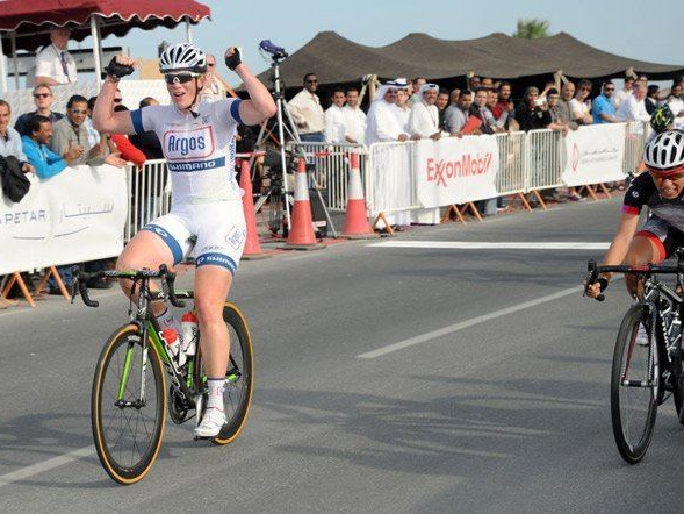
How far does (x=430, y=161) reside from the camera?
18.9 meters

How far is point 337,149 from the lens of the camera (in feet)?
59.4

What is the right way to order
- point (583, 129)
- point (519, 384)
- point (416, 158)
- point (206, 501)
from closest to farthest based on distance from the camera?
point (206, 501) < point (519, 384) < point (416, 158) < point (583, 129)

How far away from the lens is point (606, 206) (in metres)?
22.0

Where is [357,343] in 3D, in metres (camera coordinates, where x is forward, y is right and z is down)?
(9.63, 0.11, 0.66)

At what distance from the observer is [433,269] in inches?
549

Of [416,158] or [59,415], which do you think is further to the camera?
[416,158]

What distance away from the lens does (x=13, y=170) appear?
11.9 metres

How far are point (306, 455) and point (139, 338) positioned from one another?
3.56 feet

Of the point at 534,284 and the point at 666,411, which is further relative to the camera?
the point at 534,284

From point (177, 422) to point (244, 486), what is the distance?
0.80m

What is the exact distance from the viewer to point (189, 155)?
6738mm

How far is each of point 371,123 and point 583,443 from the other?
488 inches

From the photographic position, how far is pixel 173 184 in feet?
22.6

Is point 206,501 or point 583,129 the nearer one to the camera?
point 206,501

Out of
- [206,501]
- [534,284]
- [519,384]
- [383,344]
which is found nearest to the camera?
[206,501]

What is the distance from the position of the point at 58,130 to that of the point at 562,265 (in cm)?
563

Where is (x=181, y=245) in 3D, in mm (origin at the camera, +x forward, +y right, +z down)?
(6629, -838, -58)

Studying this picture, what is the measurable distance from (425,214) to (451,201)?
0.50 meters

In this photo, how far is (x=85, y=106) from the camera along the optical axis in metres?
13.4

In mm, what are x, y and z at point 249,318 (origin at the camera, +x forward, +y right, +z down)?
(11078, -812, 533)

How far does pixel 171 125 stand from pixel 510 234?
11308 mm

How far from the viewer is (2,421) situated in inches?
293
